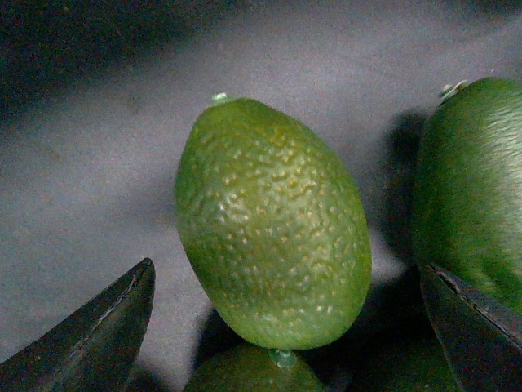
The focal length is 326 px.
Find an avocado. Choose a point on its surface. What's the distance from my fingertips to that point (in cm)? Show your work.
Where the fingertips would meet: pixel (287, 272), depth ≈ 10.0 cm
Avocado: pixel (274, 221), depth ≈ 7.9 cm
Ahead = object depth - fingertip depth = 7.9 - 10.0 = -2.1 cm
Right of the fingertips ≈ -0.5 cm
Down from the fingertips ≈ -1.7 cm
Total distance = √(ahead² + right² + down²) = √((-2.1)² + (-0.5)² + (-1.7)²) = 2.7 cm
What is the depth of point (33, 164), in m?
0.126
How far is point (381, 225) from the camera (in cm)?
13.4
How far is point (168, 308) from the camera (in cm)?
13.8
